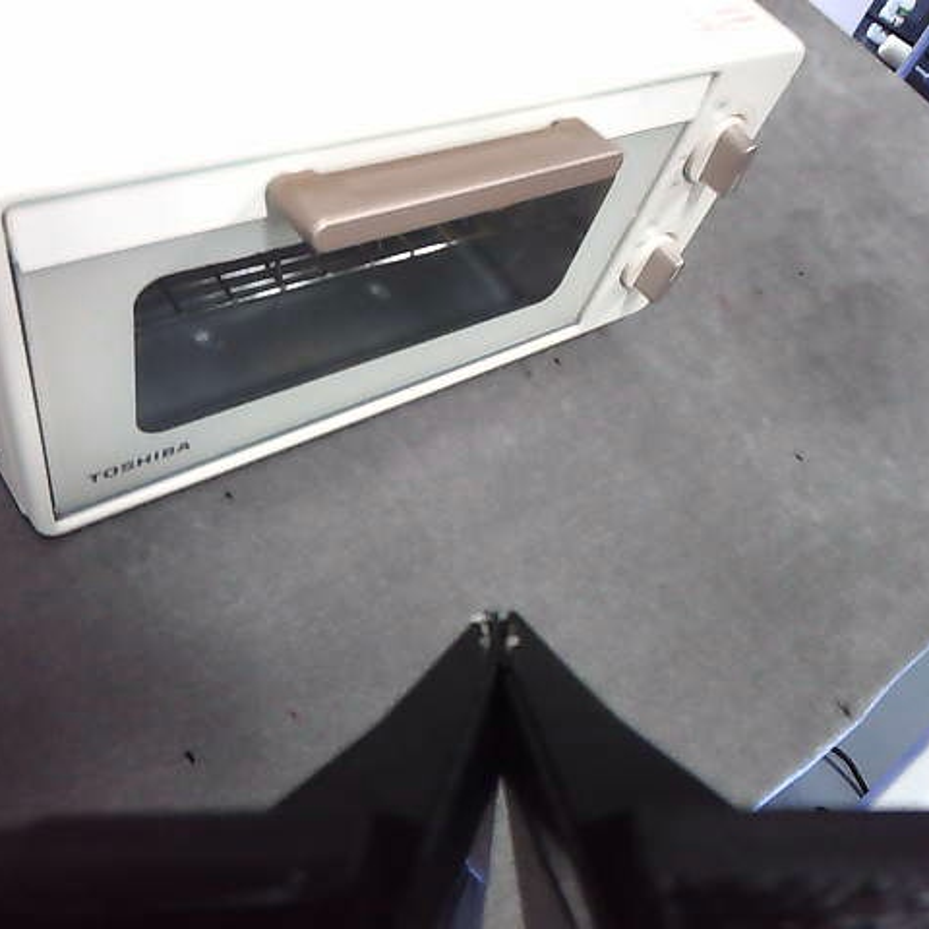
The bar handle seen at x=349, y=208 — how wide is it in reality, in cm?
roughly 2.4 cm
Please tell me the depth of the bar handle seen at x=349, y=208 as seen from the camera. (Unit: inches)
It's roughly 10.4 in from the lens.
